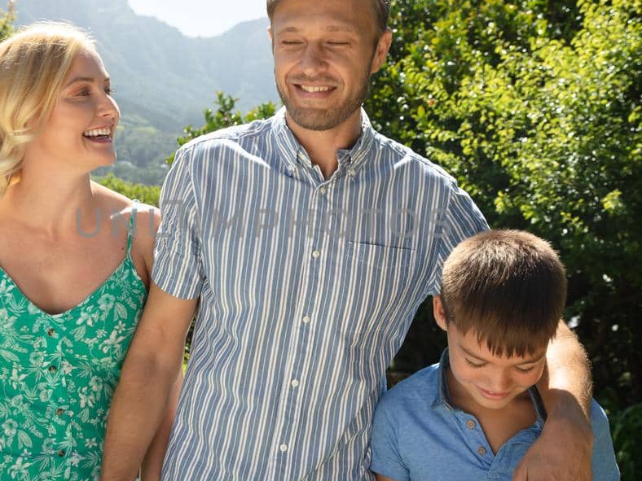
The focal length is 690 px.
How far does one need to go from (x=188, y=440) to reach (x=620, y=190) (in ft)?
16.9

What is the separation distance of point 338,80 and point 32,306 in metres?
1.16

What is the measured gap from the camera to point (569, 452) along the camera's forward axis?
165 cm

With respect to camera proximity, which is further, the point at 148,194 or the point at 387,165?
the point at 148,194

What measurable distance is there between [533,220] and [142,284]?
4807 mm

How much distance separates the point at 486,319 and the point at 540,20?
615cm

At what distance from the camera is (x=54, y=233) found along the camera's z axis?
2276 mm

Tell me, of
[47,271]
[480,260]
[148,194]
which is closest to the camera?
[480,260]

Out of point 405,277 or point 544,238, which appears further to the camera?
point 544,238

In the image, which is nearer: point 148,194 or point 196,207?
point 196,207

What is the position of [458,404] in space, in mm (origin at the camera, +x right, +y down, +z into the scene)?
(381, 462, 2004)

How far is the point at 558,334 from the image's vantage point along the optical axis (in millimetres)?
2007

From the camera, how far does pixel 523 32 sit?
7.82 metres

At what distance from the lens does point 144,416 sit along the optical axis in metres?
1.92

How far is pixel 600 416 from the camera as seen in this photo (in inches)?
78.7

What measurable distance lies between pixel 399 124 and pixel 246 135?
6.09 meters

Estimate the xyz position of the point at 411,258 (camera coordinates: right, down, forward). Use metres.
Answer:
(0.25, 0.05, 2.00)

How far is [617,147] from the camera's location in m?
6.05

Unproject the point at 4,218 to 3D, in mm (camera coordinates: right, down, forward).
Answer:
(-1073, -74, 2254)

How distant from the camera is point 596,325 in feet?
25.0

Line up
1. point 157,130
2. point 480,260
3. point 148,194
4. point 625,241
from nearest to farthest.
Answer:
point 480,260 → point 625,241 → point 148,194 → point 157,130

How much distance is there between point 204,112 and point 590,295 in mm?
4397

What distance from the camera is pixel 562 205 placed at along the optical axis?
6194mm
